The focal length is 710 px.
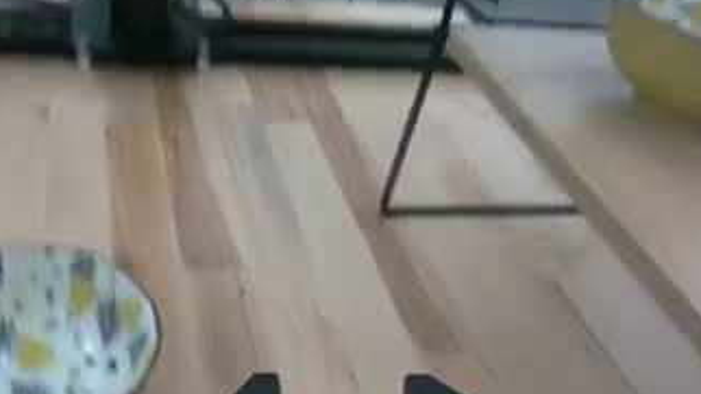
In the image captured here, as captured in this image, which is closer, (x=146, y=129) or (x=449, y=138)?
(x=146, y=129)

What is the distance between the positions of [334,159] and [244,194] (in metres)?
0.10

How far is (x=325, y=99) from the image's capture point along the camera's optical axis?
0.68m

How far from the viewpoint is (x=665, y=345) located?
49.2cm

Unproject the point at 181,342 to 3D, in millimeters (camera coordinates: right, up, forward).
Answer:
(-98, -85, 398)

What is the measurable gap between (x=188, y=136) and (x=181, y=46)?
4.90 inches

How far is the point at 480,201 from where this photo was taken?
0.59m

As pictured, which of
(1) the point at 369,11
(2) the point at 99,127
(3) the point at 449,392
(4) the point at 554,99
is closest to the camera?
(3) the point at 449,392

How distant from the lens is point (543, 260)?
21.38 inches

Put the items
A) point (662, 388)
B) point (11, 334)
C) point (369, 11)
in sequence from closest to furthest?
1. point (11, 334)
2. point (662, 388)
3. point (369, 11)

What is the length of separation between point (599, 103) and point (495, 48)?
0.238 ft

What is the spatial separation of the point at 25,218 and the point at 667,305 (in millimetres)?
382

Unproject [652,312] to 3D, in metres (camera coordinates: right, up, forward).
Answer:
(0.212, -0.083, 0.518)

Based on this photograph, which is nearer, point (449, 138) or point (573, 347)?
point (573, 347)

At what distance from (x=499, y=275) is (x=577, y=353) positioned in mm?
80

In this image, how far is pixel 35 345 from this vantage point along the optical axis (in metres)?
0.35

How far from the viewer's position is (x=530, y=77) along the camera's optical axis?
426 mm

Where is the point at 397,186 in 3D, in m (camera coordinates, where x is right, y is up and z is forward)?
(0.036, 0.008, 0.583)

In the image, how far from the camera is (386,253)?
0.51 m

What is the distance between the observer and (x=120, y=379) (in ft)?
1.11

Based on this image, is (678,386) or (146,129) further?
(146,129)

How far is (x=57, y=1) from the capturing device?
2.277 feet

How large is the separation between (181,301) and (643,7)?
296 mm
